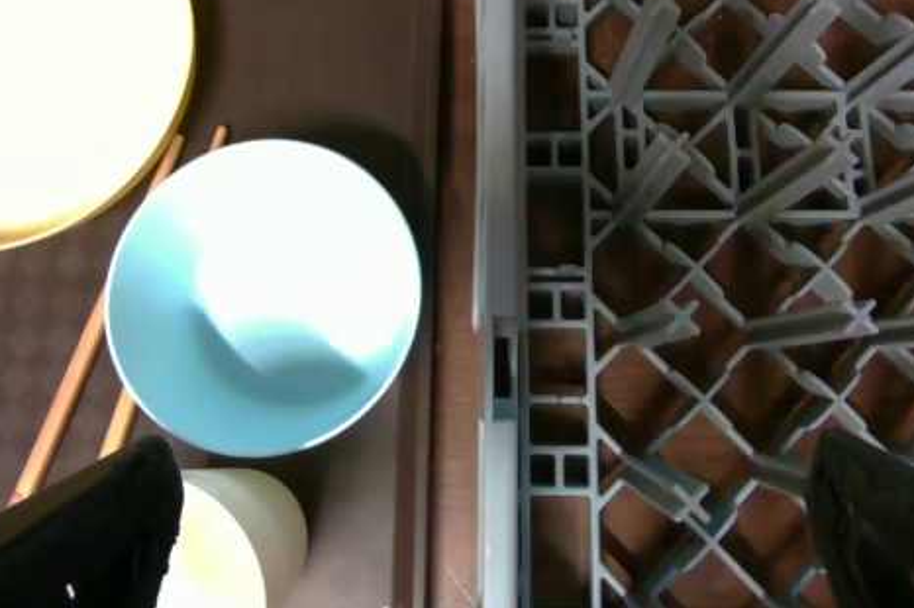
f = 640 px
**Question:** how far away is the blue bowl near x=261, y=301 from the camera in this shot
[A] 59 cm
[B] 28 cm
**Answer:** [B]

**Question:** Do you need to move left to be aligned with the blue bowl?
[A] Yes
[B] No
**Answer:** [A]

